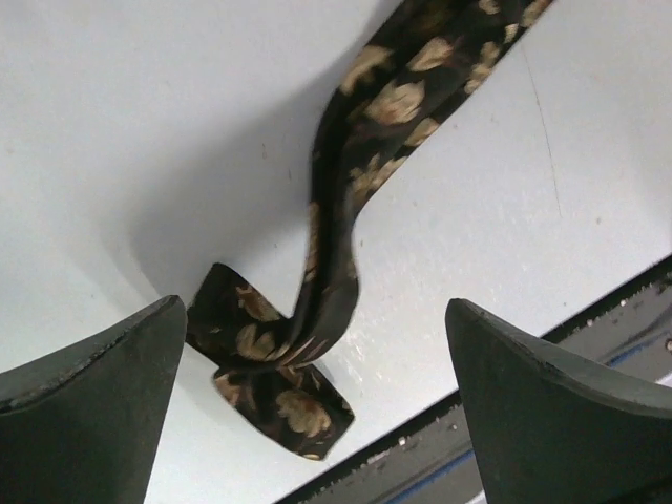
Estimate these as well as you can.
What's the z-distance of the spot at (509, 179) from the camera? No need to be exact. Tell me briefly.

Looks like 12 inches.

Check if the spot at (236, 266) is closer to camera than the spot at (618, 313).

yes

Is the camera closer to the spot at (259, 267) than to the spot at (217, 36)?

no

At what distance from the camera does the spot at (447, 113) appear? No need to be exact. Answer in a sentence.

I'd say 10 inches.

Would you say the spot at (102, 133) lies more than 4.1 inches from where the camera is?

yes

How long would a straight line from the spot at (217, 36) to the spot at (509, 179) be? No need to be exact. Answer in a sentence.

I get 8 inches.

